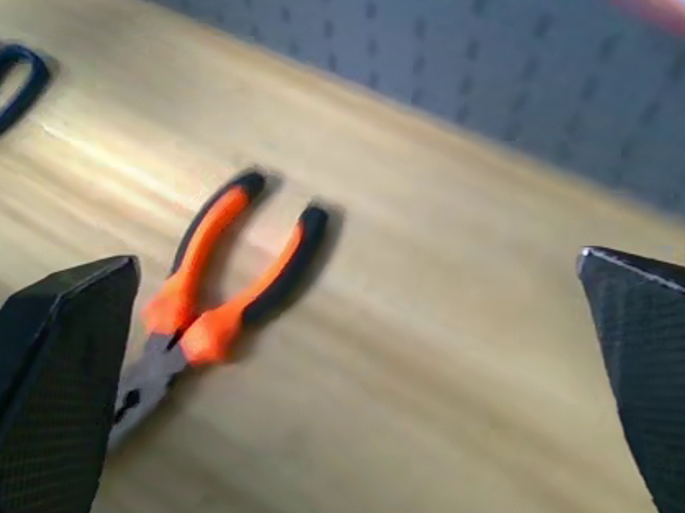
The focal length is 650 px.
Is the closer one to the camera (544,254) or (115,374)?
(115,374)

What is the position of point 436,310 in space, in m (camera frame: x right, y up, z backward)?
(0.041, -0.023, -0.292)

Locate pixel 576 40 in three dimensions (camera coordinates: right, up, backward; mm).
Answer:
(87, 81, -242)

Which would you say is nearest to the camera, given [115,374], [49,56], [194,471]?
[115,374]

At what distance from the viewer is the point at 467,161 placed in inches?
12.67

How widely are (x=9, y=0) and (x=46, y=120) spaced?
10.6cm

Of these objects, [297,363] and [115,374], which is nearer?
[115,374]

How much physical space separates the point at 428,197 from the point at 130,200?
0.150 m

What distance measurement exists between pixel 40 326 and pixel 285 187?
0.836ft

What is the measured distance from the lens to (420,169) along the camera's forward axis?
32.2 cm

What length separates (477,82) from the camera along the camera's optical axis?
11.50 inches

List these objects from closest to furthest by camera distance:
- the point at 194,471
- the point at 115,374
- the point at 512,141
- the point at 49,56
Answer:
the point at 115,374 < the point at 194,471 < the point at 512,141 < the point at 49,56

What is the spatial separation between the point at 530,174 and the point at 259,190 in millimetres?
132

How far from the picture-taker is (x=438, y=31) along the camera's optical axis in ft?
0.901

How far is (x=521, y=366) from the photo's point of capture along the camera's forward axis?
281mm

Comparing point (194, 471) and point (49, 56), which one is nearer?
point (194, 471)

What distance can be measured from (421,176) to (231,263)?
0.102m

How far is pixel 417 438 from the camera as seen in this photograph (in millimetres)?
272

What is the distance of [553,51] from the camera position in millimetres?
254

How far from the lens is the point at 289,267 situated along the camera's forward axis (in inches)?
11.63

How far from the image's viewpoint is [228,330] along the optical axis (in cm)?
28.3

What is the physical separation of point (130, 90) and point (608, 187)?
25.5 cm

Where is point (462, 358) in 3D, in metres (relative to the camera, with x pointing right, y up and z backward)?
(0.051, -0.043, -0.284)
